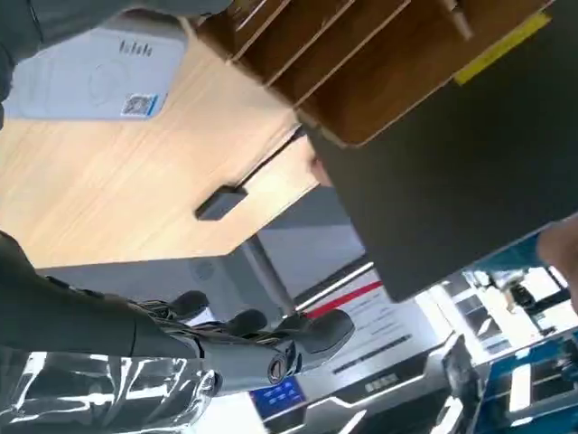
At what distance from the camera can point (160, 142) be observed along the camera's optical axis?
369mm

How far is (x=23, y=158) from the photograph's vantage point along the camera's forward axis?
0.946 ft

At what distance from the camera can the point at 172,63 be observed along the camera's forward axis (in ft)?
0.922

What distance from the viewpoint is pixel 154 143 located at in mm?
366

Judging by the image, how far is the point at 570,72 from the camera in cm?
30.1

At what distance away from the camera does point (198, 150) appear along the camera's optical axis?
424mm

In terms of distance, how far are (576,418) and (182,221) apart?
13.455 feet

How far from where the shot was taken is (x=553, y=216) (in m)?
0.284

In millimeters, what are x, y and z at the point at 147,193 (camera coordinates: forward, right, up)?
(445, -166, 27)

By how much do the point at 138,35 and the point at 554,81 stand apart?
299 mm

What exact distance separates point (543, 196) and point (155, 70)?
293 mm

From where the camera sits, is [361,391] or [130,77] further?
[361,391]

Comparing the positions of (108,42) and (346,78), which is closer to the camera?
(108,42)

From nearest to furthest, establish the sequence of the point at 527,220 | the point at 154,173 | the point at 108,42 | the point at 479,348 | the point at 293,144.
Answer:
the point at 108,42 < the point at 527,220 < the point at 154,173 < the point at 293,144 < the point at 479,348

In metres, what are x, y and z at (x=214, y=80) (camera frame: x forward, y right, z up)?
(0.335, -0.065, 0.118)

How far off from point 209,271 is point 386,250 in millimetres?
1423

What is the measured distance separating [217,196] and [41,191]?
24.7cm

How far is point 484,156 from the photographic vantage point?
320mm

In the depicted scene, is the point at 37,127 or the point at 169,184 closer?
the point at 37,127

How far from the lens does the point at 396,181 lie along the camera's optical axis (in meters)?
0.357

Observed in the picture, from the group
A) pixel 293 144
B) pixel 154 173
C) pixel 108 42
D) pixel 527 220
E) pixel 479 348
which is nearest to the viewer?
pixel 108 42

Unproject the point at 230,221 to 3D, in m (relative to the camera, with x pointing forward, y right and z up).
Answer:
(0.680, -0.103, -0.009)

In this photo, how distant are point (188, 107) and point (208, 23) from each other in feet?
0.484
